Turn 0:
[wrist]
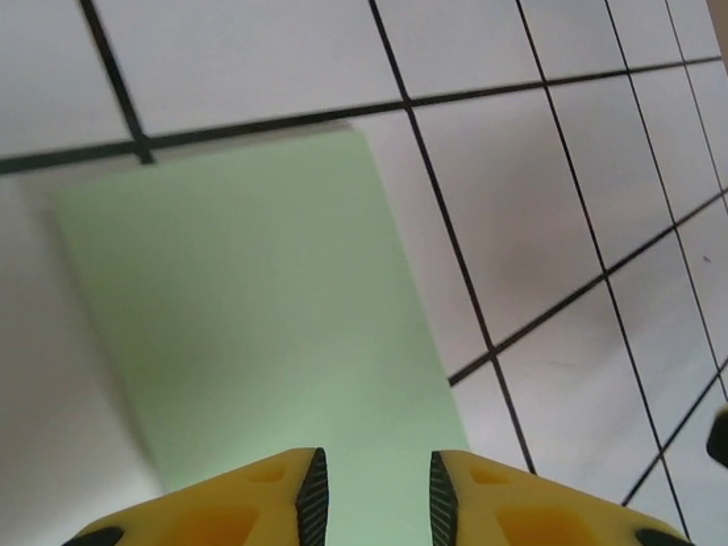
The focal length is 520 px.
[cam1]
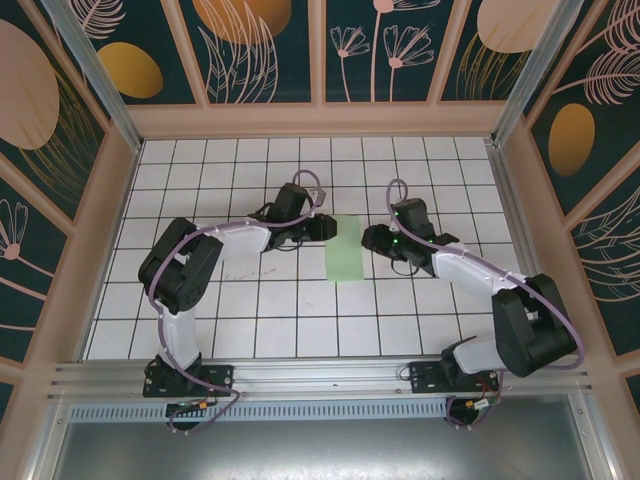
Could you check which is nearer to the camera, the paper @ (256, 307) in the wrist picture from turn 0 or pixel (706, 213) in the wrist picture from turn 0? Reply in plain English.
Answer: The paper @ (256, 307) in the wrist picture from turn 0 is closer to the camera.
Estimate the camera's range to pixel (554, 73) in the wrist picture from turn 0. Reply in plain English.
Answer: I'd say 26.3 centimeters.
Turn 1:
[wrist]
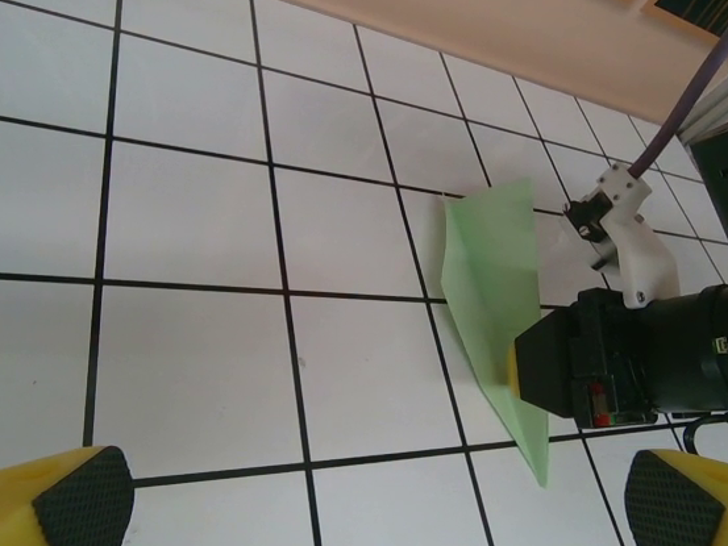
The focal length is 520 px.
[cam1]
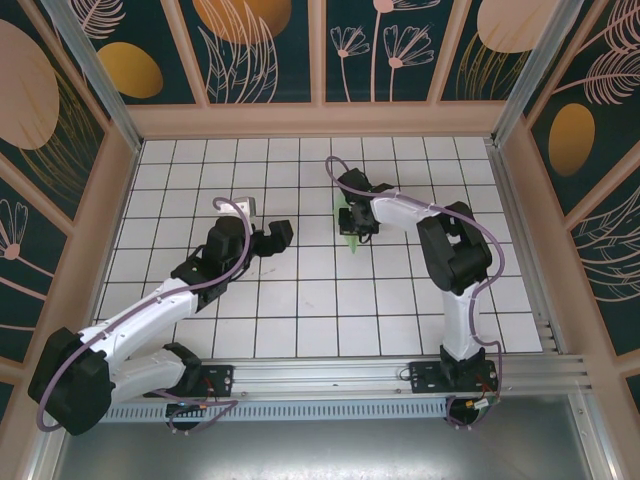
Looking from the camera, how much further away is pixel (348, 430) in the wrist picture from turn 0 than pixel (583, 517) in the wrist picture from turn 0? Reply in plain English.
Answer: Pixel (348, 430) in the wrist picture from turn 0 is 9.1 centimeters farther back.
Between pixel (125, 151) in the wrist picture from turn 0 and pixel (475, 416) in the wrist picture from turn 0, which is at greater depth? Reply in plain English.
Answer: Pixel (475, 416) in the wrist picture from turn 0 is further.
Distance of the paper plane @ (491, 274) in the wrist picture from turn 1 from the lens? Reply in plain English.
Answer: 39.5 centimeters, roughly.
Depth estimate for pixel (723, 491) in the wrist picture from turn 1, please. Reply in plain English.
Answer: Roughly 7.1 centimeters.
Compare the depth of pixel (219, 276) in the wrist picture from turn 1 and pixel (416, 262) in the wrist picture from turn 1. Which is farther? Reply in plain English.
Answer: It would be pixel (416, 262) in the wrist picture from turn 1.
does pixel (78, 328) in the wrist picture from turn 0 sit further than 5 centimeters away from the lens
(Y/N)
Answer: Y
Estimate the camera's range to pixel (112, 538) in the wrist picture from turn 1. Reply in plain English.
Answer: That's 8.8 centimeters.
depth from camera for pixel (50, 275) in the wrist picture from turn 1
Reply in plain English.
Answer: It's about 25.6 centimeters away.
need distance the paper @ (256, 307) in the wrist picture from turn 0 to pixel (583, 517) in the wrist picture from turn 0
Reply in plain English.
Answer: Close to 10.1 centimeters.
